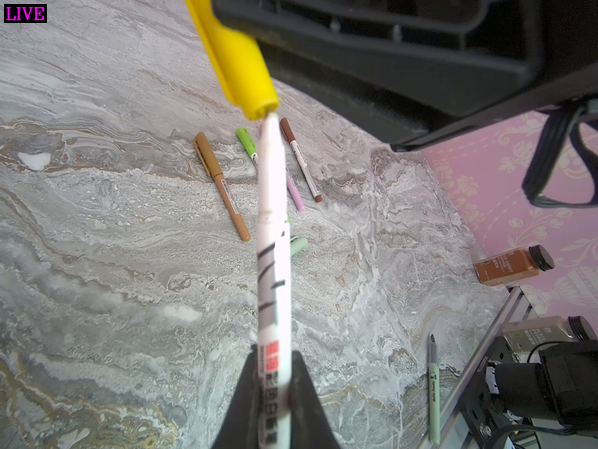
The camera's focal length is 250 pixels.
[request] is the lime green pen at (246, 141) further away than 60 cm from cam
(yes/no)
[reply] no
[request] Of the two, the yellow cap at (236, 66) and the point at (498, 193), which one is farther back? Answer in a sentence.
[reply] It's the point at (498, 193).
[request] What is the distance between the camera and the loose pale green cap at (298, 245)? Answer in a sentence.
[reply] Its depth is about 31.2 cm.
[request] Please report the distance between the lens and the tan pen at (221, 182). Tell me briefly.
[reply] Depth: 28.8 cm.
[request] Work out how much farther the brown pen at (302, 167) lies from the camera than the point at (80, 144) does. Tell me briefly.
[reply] 15.8 cm, approximately.
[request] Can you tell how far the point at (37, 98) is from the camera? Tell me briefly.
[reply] 21.8 cm.
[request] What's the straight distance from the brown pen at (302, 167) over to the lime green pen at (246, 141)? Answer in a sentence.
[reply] They're about 9.3 cm apart.
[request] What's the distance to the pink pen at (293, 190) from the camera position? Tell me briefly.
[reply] 35.0 cm or so.
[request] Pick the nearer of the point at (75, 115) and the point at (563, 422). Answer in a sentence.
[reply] The point at (75, 115) is closer.
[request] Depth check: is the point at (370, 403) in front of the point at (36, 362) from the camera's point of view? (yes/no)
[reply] no
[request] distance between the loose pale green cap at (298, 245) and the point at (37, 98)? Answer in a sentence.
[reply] My estimate is 30.0 cm.
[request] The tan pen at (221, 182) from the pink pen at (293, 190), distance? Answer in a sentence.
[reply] It comes to 10.3 cm.
